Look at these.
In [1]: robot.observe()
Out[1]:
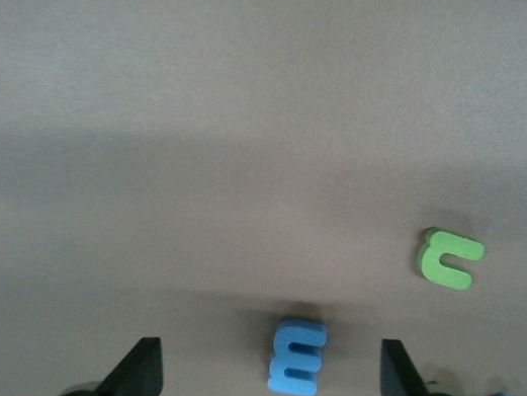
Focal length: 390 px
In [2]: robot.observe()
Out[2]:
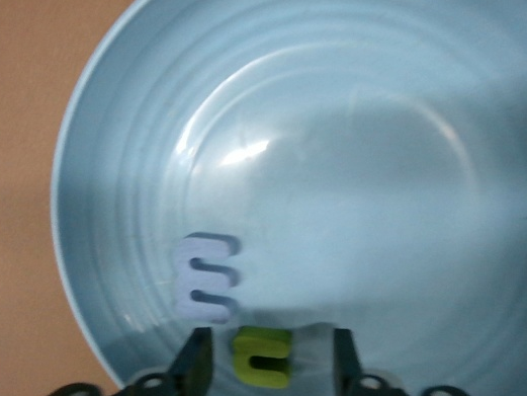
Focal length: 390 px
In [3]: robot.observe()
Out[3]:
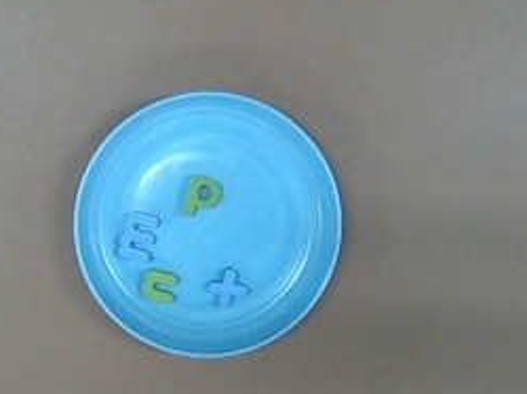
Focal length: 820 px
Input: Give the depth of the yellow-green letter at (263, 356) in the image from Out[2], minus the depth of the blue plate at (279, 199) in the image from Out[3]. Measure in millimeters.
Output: -464
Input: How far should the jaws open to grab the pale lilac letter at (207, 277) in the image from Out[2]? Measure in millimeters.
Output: 26
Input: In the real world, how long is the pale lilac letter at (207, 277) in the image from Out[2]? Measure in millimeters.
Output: 37
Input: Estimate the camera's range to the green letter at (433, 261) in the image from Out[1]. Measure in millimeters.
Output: 170
